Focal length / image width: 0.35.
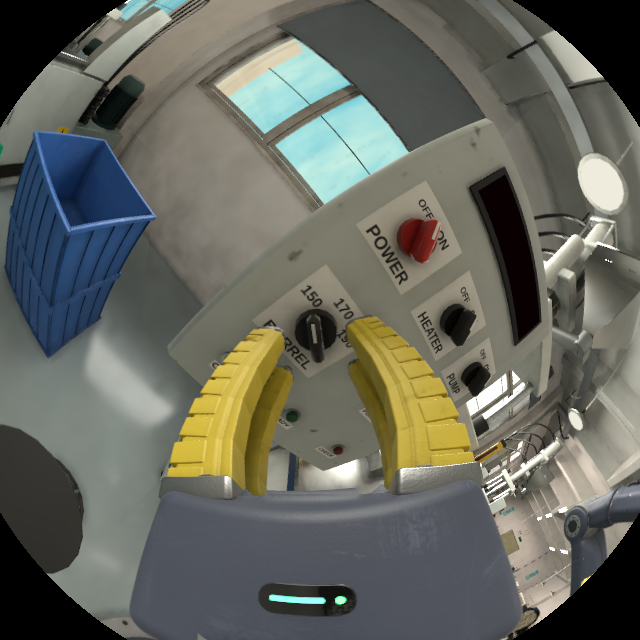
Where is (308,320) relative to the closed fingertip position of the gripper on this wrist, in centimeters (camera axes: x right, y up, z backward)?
(-0.6, 2.3, -0.7)

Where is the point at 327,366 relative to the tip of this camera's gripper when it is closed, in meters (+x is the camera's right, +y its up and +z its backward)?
(0.008, -0.017, -0.045)

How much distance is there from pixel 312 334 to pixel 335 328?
2.4 cm

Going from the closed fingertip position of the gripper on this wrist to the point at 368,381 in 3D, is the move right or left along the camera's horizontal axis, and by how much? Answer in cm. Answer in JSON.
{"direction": "right", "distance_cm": 3.0}

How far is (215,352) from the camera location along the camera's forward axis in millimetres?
184

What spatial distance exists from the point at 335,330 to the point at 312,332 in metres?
0.025

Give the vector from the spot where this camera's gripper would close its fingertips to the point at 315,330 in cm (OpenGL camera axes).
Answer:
(-0.2, 1.6, -0.1)

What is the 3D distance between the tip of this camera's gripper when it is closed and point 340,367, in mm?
53

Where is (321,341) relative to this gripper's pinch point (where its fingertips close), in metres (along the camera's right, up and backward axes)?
(0.002, 0.008, -0.007)

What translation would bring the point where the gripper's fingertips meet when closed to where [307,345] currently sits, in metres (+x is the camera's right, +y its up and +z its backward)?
(-0.008, 0.004, -0.026)

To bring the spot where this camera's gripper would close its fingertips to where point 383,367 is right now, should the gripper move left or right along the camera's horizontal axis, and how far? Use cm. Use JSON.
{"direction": "right", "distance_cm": 2.9}

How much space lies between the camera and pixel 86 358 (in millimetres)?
655

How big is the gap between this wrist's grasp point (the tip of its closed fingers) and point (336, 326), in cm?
3.0

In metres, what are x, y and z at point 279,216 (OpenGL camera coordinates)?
(-0.290, 0.740, -1.476)

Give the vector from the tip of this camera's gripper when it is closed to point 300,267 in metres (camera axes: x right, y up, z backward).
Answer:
(-0.012, 0.060, -0.009)

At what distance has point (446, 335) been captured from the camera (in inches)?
7.07

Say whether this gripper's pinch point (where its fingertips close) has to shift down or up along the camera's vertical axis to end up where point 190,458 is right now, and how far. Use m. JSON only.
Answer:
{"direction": "down", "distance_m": 0.022}

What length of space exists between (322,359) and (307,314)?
3.4 centimetres

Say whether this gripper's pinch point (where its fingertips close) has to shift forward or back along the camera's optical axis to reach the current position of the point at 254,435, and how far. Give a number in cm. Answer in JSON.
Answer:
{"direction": "back", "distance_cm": 4.6}

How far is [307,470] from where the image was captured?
34.2 cm
